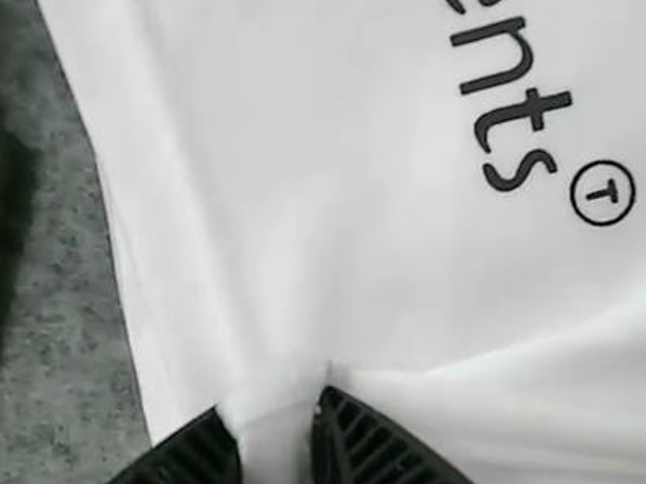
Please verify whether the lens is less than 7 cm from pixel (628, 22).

no

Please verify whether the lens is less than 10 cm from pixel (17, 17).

no

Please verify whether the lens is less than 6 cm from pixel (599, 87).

no

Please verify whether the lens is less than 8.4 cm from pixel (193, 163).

no

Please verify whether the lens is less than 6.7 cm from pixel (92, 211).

no

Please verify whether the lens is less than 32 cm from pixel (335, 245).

yes

